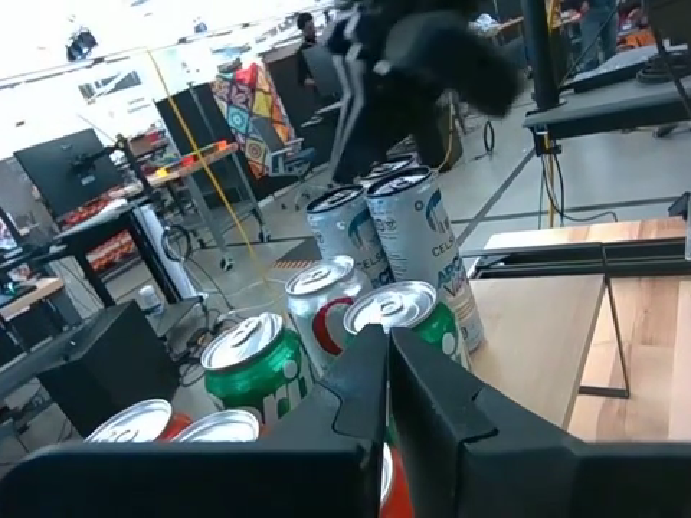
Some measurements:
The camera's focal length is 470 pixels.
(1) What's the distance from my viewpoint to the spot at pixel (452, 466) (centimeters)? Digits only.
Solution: 6.1
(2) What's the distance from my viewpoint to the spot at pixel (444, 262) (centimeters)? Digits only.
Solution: 35.4
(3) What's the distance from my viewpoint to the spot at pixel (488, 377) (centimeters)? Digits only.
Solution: 35.9
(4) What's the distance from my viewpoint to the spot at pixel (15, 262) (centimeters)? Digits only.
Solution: 258.1
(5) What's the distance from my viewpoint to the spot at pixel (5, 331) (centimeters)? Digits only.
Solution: 249.0
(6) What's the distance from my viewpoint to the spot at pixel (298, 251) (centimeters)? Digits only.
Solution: 378.2
